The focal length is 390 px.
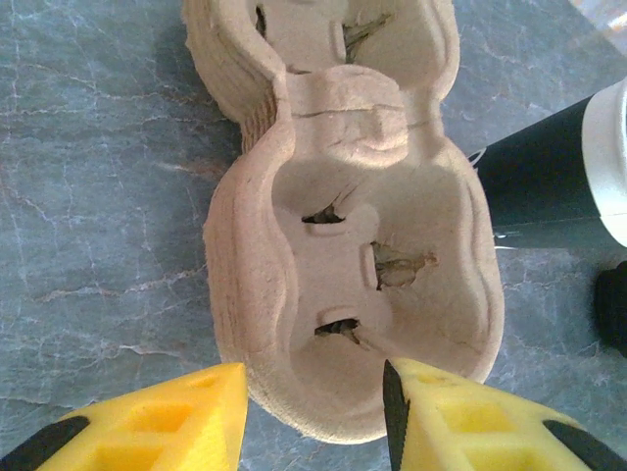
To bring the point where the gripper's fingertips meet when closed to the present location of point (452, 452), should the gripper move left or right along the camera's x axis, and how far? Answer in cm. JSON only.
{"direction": "right", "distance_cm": 1.9}

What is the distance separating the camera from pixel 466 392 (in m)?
0.07

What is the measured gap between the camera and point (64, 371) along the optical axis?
14.4 centimetres

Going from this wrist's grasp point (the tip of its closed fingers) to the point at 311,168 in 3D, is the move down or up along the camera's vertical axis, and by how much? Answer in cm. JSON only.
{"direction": "up", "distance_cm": 5.8}

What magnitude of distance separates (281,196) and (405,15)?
0.10m

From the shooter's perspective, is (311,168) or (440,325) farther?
(440,325)

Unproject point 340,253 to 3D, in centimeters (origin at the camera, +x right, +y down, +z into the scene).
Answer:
(1.4, 0.7, 16.7)

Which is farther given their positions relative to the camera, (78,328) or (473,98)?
(473,98)

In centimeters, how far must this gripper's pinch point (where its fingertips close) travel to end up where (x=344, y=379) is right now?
3.9

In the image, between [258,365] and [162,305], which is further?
[162,305]

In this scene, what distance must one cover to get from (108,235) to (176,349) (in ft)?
0.18

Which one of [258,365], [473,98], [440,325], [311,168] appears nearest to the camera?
[258,365]

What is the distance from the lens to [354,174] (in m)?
0.14

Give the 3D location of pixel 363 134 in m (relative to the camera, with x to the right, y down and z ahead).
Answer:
(0.019, -0.034, 0.131)

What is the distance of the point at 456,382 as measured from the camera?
0.08 metres

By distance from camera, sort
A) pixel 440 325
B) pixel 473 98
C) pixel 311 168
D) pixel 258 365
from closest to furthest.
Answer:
pixel 258 365 < pixel 311 168 < pixel 440 325 < pixel 473 98

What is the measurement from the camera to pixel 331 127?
0.13 meters

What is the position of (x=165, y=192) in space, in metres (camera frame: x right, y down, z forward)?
(-0.064, -0.019, 0.170)

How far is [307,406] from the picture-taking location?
0.11 meters

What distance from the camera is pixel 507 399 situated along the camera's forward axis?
6.9cm

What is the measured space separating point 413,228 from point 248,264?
8.5 centimetres

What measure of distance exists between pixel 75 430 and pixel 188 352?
0.11 metres

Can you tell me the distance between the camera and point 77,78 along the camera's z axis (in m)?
0.16

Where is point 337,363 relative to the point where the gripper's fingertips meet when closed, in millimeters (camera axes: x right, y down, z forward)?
(9, 11, 45)

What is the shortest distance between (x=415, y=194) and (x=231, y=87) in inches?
3.28

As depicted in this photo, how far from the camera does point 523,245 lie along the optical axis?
0.758ft

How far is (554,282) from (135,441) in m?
0.34
